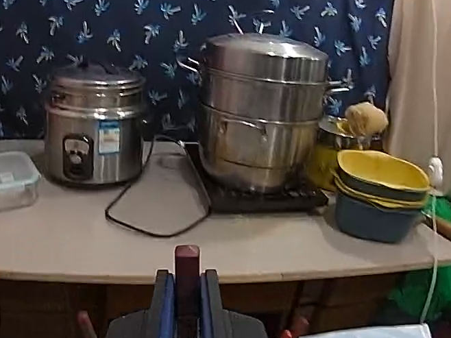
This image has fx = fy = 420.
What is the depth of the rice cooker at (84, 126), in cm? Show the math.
Actual size ≈ 22.0 cm
Edges: (46, 125), (141, 129)
Apparent size = √((141 - 46)² + (129 - 125)²) = 95 px
Depth = focal length × actual size / apparent size = 420 × 22.0 / 95 = 97.3 cm
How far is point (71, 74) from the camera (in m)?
0.909
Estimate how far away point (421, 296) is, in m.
0.939
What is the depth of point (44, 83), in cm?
115.4
